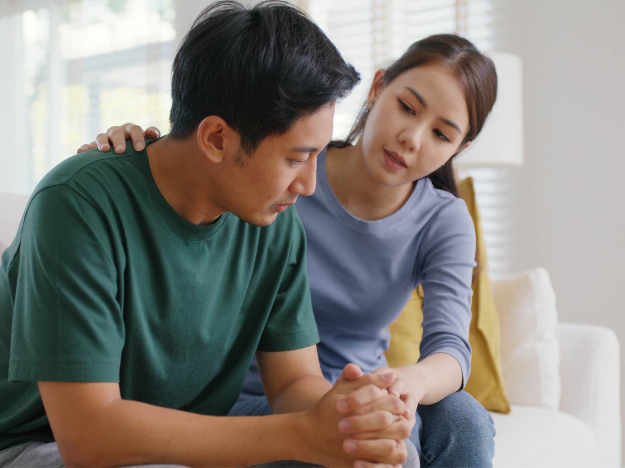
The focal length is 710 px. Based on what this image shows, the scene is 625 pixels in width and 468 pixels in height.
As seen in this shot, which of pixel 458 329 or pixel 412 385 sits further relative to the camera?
pixel 458 329

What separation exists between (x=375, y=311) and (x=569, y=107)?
159 cm

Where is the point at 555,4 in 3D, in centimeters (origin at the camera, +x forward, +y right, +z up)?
(262, 90, 85)

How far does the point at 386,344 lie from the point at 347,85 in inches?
26.9

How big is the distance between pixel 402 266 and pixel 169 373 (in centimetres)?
55

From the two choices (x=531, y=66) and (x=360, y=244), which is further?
(x=531, y=66)

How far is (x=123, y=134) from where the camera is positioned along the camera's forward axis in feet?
3.55

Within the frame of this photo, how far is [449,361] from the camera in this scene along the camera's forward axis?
1209mm

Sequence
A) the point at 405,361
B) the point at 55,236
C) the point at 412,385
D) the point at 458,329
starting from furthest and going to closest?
the point at 405,361, the point at 458,329, the point at 412,385, the point at 55,236

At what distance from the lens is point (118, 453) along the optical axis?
870mm

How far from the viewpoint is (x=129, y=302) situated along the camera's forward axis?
3.17ft

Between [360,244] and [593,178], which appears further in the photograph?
[593,178]

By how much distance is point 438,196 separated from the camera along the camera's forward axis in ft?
4.84

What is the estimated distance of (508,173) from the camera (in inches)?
108

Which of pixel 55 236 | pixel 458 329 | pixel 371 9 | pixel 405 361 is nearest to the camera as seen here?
pixel 55 236

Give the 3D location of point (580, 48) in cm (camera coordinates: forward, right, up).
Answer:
(257, 97, 68)

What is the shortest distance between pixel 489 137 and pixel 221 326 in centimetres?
144

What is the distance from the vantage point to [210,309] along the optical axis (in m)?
1.05

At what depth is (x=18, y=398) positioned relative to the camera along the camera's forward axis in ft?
3.30

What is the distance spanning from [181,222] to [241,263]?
126 millimetres

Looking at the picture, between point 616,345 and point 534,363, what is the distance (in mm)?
272

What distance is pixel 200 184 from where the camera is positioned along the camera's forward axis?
39.6 inches

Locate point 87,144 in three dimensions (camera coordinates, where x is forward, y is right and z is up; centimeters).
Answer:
(111, -35, 14)
